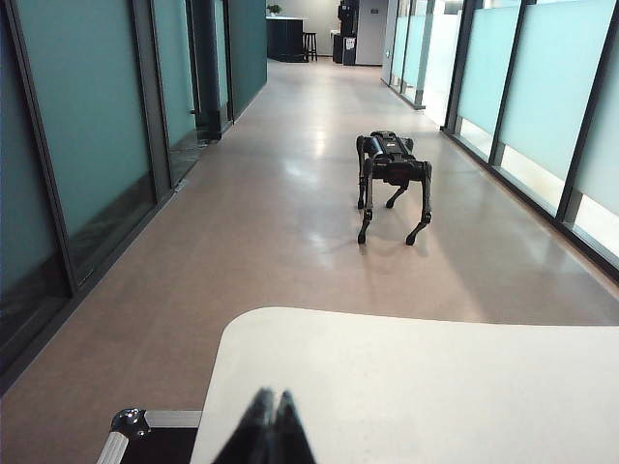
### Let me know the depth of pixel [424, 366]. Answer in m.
From the lens, pixel [424, 366] is about 0.371 metres away.

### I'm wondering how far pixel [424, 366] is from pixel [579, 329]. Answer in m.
From pixel [579, 329] to pixel [424, 366] it is 0.172 metres.

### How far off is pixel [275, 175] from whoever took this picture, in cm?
From the viewpoint of this photo, pixel [275, 175] is 344.5 centimetres away.

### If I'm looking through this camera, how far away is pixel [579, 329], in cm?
In camera coordinates, pixel [579, 329] has a depth of 42.4 centimetres.

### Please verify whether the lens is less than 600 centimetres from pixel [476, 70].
Yes.

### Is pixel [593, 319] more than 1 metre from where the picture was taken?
Yes.

